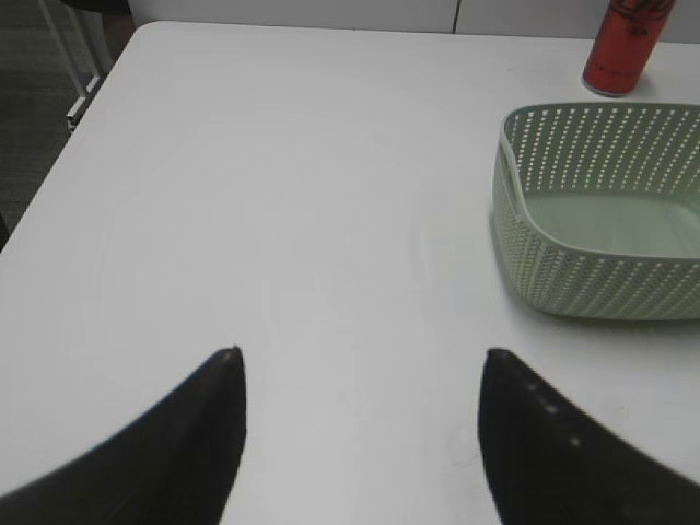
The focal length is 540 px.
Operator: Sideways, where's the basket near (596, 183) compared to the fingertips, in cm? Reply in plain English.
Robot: I need to move sideways to line up with the basket near (596, 183), and the move is 21.8 centimetres to the right.
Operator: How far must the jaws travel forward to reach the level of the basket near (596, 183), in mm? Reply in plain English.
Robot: The forward distance from the fingertips along the approach axis to the basket near (596, 183) is 384 millimetres.
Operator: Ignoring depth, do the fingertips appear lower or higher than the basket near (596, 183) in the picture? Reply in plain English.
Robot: In the picture, the fingertips appear lower than the basket near (596, 183).
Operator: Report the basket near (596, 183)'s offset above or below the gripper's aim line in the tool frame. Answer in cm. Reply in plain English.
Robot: In the tool frame, the vertical correction needed to align with the basket near (596, 183) is 4.5 centimetres down.
